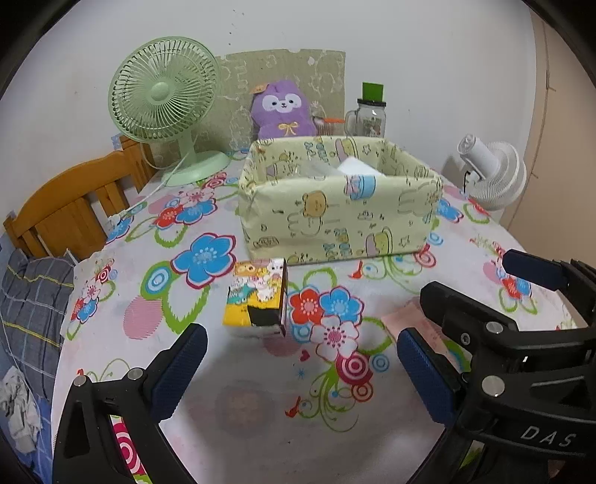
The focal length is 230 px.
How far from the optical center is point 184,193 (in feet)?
1.288

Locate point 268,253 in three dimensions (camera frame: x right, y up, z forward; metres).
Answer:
(-0.031, 0.007, 0.224)

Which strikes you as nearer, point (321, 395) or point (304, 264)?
point (321, 395)

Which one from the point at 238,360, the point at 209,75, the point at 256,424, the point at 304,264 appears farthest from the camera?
the point at 209,75

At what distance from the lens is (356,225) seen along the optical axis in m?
0.206

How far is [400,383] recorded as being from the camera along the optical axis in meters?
0.149

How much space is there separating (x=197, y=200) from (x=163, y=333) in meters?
0.257

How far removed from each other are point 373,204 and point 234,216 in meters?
0.205

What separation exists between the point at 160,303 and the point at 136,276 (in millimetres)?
70

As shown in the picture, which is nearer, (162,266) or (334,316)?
(334,316)

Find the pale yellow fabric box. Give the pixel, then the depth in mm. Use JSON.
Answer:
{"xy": [335, 209], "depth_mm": 188}

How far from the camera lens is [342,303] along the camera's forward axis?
0.208 meters

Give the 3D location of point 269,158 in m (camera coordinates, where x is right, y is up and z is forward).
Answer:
(-0.043, 0.141, 0.292)

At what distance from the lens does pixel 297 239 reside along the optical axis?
21.0cm

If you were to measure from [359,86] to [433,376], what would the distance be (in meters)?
0.695

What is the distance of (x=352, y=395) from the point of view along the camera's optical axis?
14.7 centimetres

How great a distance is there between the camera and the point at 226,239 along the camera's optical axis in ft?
0.928

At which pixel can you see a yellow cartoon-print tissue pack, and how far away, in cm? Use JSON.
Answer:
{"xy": [257, 294], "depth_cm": 18.9}

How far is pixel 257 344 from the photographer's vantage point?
7.13 inches
